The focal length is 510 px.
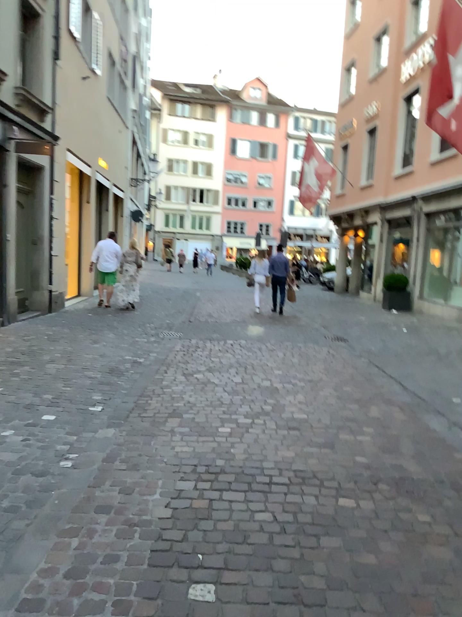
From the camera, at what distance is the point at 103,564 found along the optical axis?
2193mm

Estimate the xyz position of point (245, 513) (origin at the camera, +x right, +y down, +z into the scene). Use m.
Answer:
(0.08, 1.11, 2.67)

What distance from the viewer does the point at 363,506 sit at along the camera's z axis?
9.25 feet

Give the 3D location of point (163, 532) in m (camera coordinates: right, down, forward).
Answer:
(-0.32, 1.11, 2.45)

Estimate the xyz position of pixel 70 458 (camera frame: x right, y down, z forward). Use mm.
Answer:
(-1049, 1021, 3334)

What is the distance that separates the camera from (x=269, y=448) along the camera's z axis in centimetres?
361

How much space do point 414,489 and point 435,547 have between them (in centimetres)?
65

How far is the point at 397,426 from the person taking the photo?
430cm

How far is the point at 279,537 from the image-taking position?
2.45m

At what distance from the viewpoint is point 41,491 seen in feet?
9.43

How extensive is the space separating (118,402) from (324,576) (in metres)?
2.78

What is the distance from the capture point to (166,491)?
9.46ft

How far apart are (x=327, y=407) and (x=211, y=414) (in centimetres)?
113

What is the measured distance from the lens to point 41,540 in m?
2.41

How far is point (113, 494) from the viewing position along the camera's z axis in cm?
285
